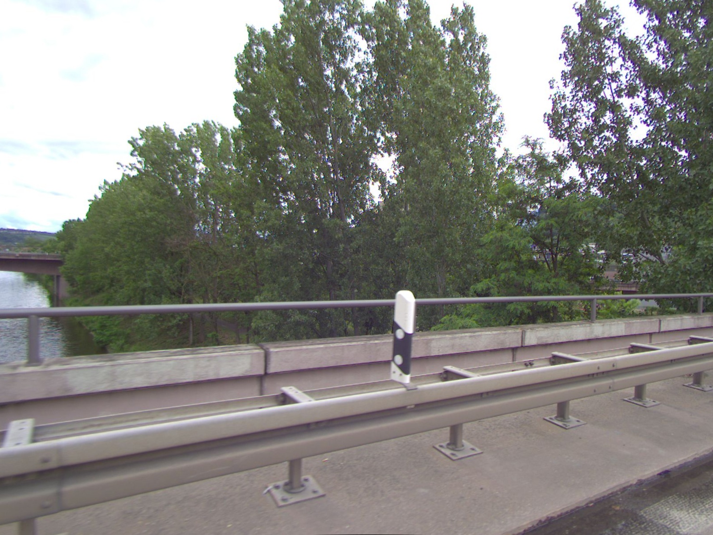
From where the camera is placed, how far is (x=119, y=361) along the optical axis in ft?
168

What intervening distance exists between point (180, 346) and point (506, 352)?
5110cm

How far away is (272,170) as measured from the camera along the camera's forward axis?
2653cm

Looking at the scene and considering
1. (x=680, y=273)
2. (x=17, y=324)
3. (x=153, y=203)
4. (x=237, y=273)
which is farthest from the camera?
(x=153, y=203)

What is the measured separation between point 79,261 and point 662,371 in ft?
287

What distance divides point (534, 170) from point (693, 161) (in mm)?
4208

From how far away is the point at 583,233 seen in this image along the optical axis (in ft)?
50.1

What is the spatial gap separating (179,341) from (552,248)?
47093 mm

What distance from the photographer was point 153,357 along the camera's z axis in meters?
47.8

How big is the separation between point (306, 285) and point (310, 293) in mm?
2281

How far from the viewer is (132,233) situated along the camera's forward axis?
4699cm

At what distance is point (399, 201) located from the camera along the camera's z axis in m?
18.5

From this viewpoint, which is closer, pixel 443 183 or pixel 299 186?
pixel 443 183

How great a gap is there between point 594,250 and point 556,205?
5.08m

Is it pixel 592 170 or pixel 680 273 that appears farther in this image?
pixel 592 170

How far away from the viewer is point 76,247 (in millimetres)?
75577

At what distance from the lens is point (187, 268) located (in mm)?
50357

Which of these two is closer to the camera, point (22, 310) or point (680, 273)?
point (22, 310)

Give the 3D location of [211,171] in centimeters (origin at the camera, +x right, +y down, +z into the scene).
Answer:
(-1379, -877, 4250)

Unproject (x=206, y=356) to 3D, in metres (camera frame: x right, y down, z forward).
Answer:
(-15.21, 8.79, 45.29)

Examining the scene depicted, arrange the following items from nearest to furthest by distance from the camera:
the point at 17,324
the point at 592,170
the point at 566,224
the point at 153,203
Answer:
the point at 17,324, the point at 566,224, the point at 592,170, the point at 153,203

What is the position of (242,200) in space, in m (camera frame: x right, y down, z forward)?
(-6.89, -3.88, 26.89)

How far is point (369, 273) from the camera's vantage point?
75.0 ft
